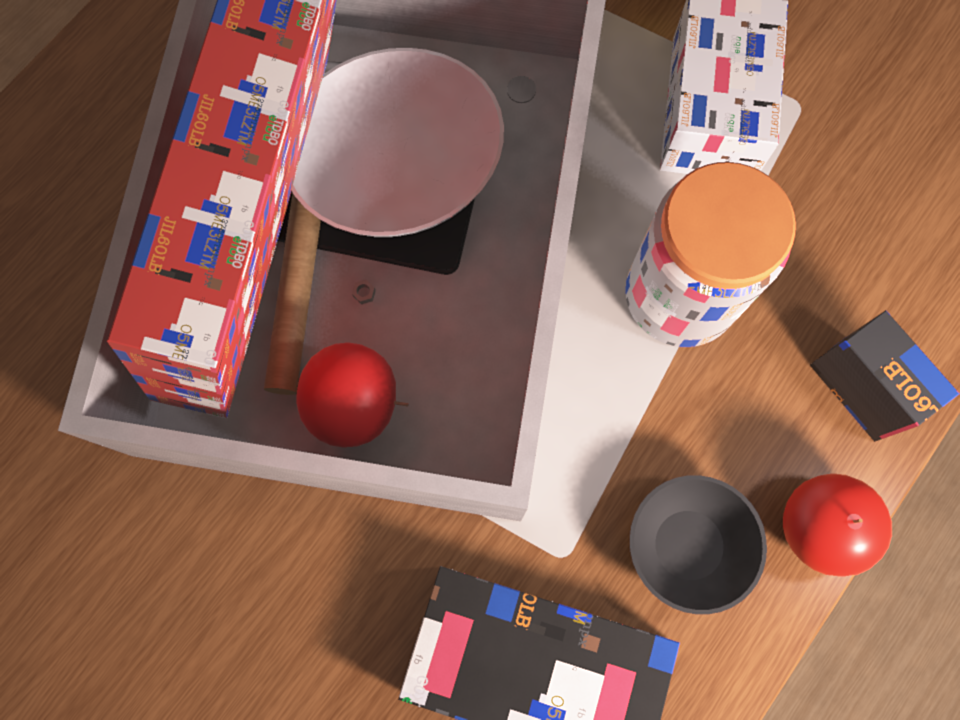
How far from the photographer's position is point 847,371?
64.7cm

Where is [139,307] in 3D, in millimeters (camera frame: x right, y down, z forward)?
(-168, -26, 440)

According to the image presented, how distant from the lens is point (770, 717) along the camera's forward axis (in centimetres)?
146.4

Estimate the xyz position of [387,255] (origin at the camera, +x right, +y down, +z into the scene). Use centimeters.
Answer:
(-7.3, -8.3, 70.6)

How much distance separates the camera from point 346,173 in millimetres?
711

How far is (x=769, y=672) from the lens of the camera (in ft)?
2.100

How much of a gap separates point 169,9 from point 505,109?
307mm

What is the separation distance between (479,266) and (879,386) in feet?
1.006

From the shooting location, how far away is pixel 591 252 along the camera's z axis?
2.353ft

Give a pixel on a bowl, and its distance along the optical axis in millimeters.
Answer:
(698, 544), 658 millimeters

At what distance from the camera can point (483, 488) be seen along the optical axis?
0.554 m

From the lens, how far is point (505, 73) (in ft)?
2.470

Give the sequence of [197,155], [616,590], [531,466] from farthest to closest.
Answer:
[616,590], [531,466], [197,155]

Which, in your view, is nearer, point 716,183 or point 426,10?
point 716,183

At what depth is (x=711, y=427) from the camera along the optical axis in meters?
0.683

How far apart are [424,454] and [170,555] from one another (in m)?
0.202

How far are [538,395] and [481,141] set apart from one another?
233 mm
